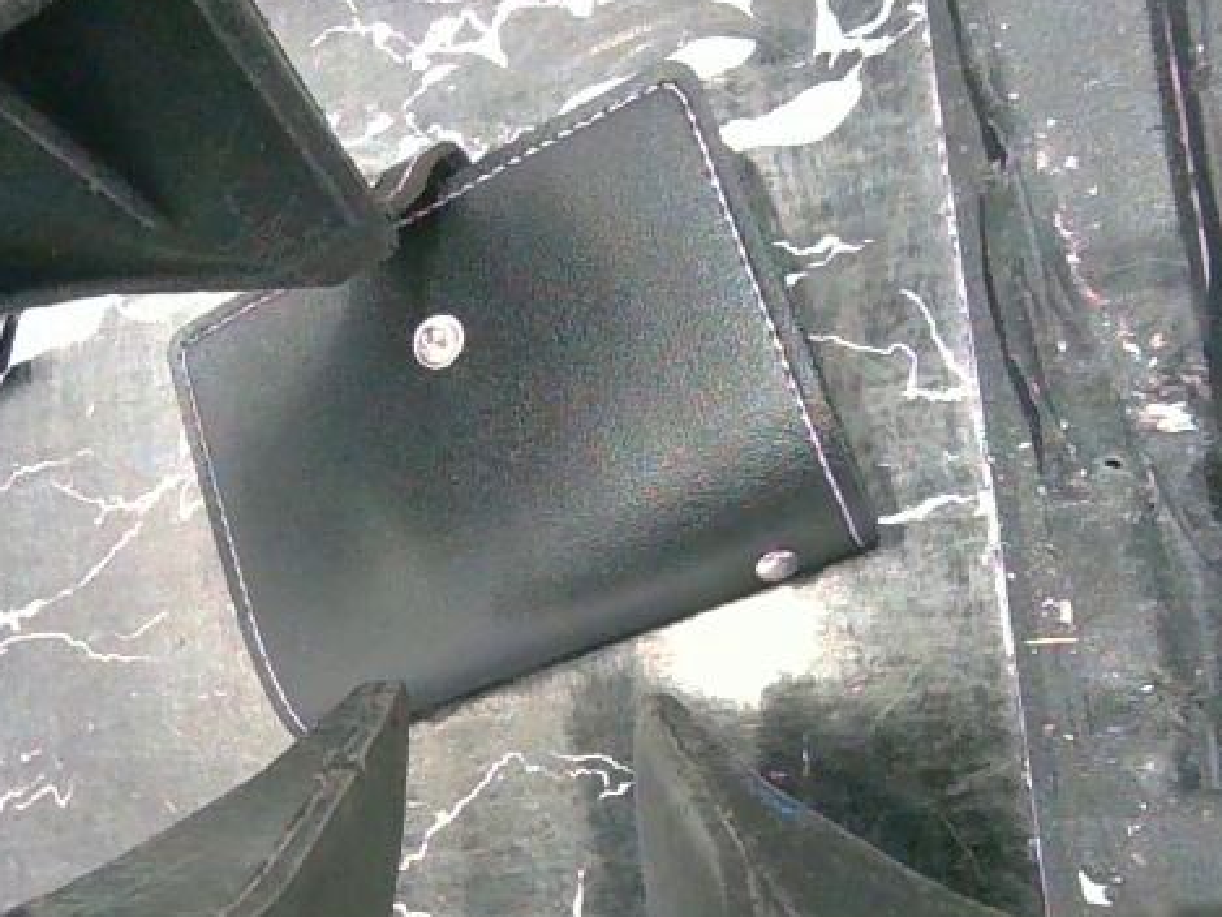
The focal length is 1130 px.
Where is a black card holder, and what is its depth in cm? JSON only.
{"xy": [525, 454], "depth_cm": 17.7}
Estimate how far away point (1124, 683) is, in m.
0.173
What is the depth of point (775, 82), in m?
0.185
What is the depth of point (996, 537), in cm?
16.9
